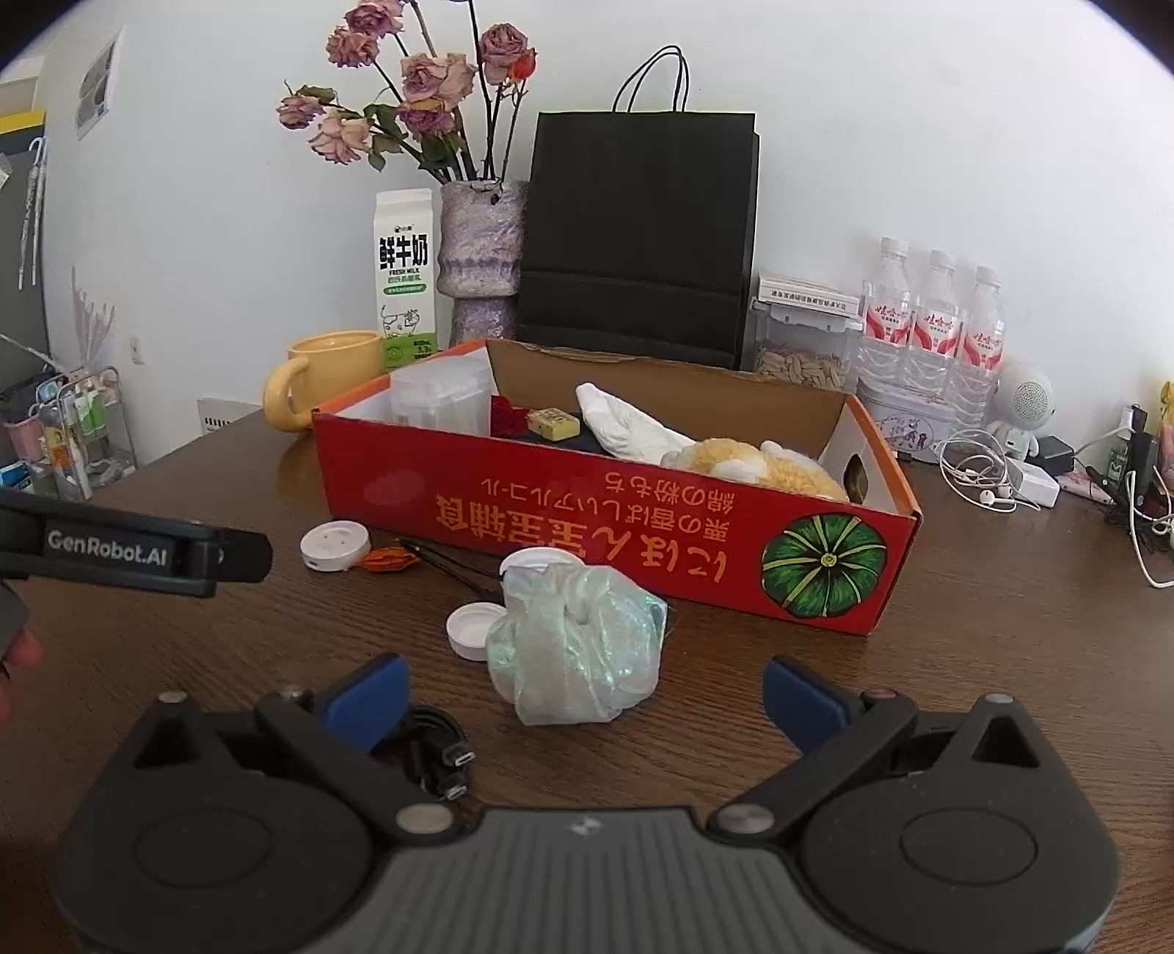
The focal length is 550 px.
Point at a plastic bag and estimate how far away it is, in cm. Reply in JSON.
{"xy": [572, 650], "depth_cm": 17.4}
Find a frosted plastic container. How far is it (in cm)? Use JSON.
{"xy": [442, 392], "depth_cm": 30.7}
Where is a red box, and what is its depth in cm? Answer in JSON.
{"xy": [764, 551], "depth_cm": 24.3}
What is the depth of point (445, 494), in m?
0.28
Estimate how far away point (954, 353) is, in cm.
49.9
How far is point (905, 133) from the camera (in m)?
0.43
